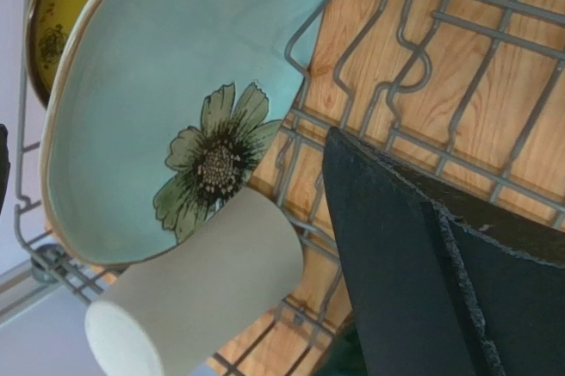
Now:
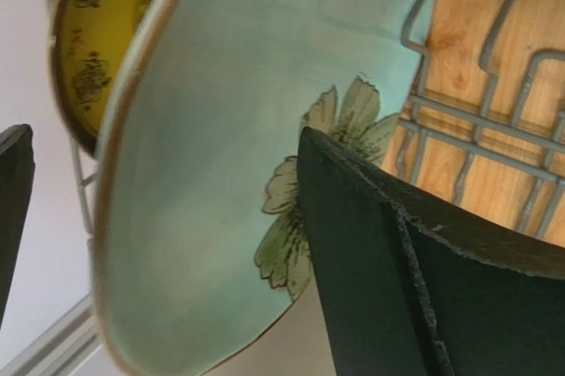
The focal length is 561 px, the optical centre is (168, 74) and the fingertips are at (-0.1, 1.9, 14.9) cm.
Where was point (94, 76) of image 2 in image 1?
[56, 43]
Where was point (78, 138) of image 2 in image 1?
[36, 89]
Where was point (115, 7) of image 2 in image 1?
out of view
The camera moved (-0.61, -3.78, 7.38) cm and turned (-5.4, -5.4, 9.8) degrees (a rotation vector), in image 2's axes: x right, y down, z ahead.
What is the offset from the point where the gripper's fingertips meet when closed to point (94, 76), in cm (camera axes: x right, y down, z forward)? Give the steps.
Same point in image 1: (56, 43)
Lens distortion: small
Corrected for the turn = (56, 43) rotated by (5.4, 5.4, -9.8) degrees = (101, 6)
Disparity in y = 6 - 76 = -70 px
Pixels from centre = 6 - 74 = -68 px
Depth = (focal length * move down - pixels from centre * move ahead) / disparity = (561 * (-3.78) - (-68) * 7.38) / (-70) = (-2120.58 - (-501.84)) / (-70) = -1618.74 / (-70) = 23.1 cm
Right of the camera = (x - centre x) * depth / focal length = (94 - 168) * 23.1 / 561 = -3.0 cm
Down from the camera = (y - centre y) * depth / focal length = (76 - 74) * 23.1 / 561 = 0.1 cm
From the fingertips = (right, down, depth) - fingertips = (-3.0, 0.1, 23.1) - (-0.1, 1.9, 14.9) = (-2.9, -1.8, 8.2) cm
Is that point where the fingertips would close? no
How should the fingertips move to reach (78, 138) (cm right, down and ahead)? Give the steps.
Same point in image 1: (36, 89)
Lens distortion: small
Corrected for the turn = (36, 89) rotated by (5.4, 5.4, -9.8) degrees = (90, 54)
Disparity in y = 54 - 138 = -84 px
Pixels from centre = 54 - 74 = -20 px
Depth = (focal length * move down - pixels from centre * move ahead) / disparity = (561 * (-3.78) - (-20) * 7.38) / (-84) = (-2120.58 - (-147.6)) / (-84) = -1972.98 / (-84) = 23.5 cm
Right of the camera = (x - centre x) * depth / focal length = (78 - 168) * 23.5 / 561 = -3.8 cm
Down from the camera = (y - centre y) * depth / focal length = (138 - 74) * 23.5 / 561 = 2.7 cm
From the fingertips = (right, down, depth) - fingertips = (-3.8, 2.7, 23.5) - (-0.1, 1.9, 14.9) = (-3.7, 0.8, 8.6) cm
Is that point where the fingertips would close? no
